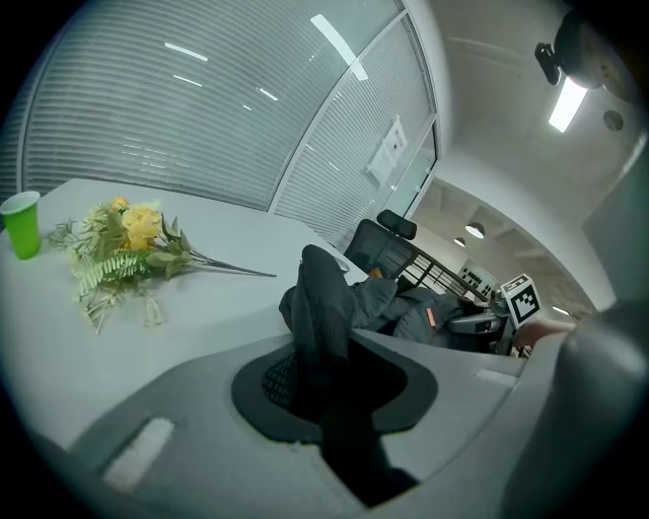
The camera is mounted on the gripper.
Prompt: How much distance separates the camera from pixel (x=240, y=189)?
[A] 54.8 cm
[B] 29.0 cm
[C] 15.4 cm
Response: A

Prompt: From where this photo was taken, how far away is pixel (x=404, y=219)?
[A] 121.7 cm
[B] 22.8 cm
[C] 39.9 cm
[D] 69.7 cm
Response: A

Prompt: What is the depth value of pixel (x=214, y=332)?
[A] 30.8 cm
[B] 14.8 cm
Response: B

